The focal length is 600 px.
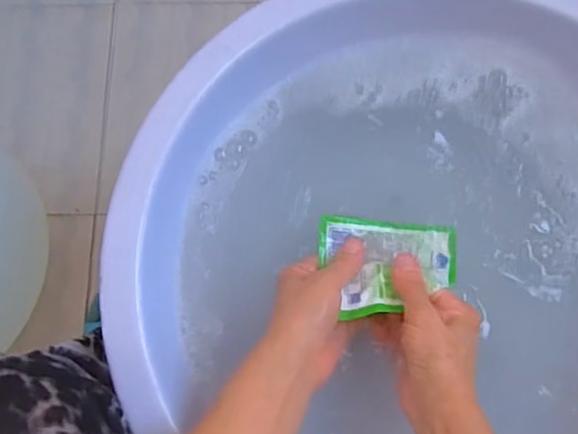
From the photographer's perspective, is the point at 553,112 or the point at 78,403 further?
the point at 553,112

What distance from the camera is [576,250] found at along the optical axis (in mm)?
446

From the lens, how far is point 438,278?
444 mm

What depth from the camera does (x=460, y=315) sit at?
41.2cm

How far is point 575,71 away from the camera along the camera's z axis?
0.454 metres

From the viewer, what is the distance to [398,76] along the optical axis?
0.469 metres

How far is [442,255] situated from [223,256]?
16.4 centimetres

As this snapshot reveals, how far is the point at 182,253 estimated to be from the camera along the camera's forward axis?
44.5 cm

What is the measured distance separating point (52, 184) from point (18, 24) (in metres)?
0.240

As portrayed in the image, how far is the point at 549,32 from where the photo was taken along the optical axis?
1.484 ft

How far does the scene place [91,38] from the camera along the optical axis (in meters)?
0.824

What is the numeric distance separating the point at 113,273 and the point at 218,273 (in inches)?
3.32

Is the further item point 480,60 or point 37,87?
point 37,87

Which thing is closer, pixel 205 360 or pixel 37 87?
pixel 205 360

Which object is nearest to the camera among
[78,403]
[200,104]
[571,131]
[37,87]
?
[78,403]

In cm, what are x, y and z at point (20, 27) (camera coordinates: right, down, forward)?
(-36.7, -25.9, 82.4)

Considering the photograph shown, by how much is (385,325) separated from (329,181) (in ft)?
0.389

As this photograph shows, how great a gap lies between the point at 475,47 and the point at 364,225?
163 millimetres

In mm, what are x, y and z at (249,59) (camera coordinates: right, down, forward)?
(-28, -112, 431)

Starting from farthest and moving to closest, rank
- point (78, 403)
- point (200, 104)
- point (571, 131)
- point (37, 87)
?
1. point (37, 87)
2. point (571, 131)
3. point (200, 104)
4. point (78, 403)

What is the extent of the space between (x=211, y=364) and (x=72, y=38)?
57.8 cm

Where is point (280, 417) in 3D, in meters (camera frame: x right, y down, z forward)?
(-0.005, 0.119, 0.358)

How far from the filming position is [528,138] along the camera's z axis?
0.465 m
